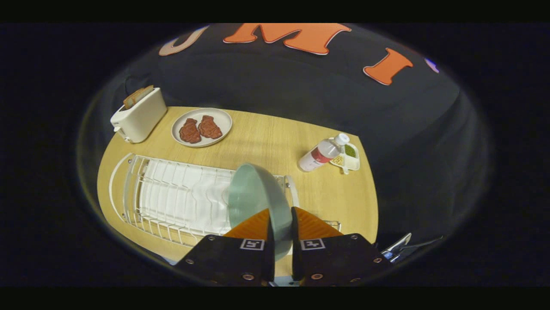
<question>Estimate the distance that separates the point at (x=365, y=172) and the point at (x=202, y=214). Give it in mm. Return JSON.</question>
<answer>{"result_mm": 564}</answer>
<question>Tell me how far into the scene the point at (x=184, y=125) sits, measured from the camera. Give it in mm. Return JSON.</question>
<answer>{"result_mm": 313}</answer>
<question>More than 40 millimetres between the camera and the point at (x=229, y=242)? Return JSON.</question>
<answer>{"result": true}</answer>
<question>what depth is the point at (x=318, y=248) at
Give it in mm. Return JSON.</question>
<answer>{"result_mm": 63}</answer>
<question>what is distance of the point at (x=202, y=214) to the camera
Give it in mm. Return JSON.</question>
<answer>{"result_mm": 245}</answer>
